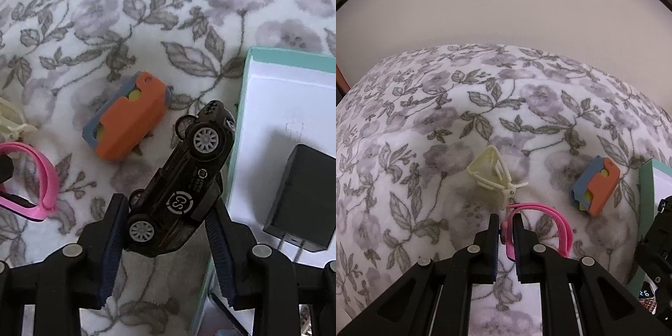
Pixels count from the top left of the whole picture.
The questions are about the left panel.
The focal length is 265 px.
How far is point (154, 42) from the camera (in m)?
0.23
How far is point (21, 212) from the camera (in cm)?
15.5
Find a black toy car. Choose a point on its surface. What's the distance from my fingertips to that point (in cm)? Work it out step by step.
Where the fingertips would meet: pixel (165, 204), depth ≈ 12.9 cm
Black toy car: pixel (185, 177), depth ≈ 10.2 cm
Ahead = object depth - fingertip depth = 10.2 - 12.9 = -2.7 cm
Right of the fingertips ≈ 0.7 cm
Down from the fingertips ≈ -1.9 cm
Total distance = sqrt(ahead^2 + right^2 + down^2) = sqrt((-2.7)^2 + 0.7^2 + (-1.9)^2) = 3.4 cm
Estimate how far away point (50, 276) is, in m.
0.06
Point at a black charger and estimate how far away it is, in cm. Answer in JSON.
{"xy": [309, 203], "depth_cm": 12.3}
